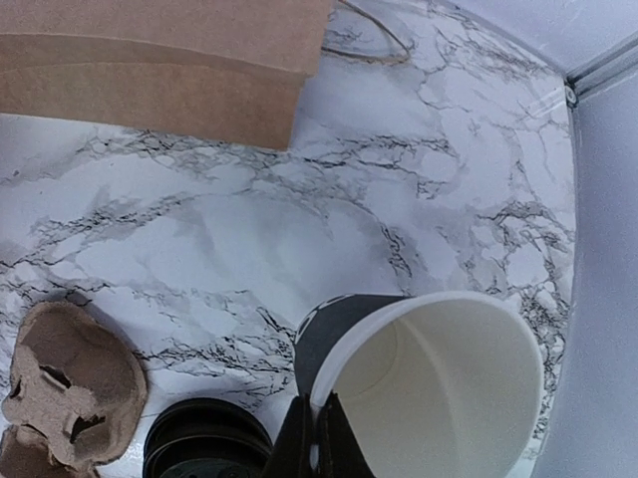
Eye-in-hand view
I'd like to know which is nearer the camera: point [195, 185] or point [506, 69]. point [195, 185]
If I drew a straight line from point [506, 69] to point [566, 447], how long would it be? 42 cm
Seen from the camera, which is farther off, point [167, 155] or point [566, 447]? point [566, 447]
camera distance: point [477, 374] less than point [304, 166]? yep
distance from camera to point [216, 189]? 23 cm
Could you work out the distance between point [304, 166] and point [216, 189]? 6 cm
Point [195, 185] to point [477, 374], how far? 20 cm
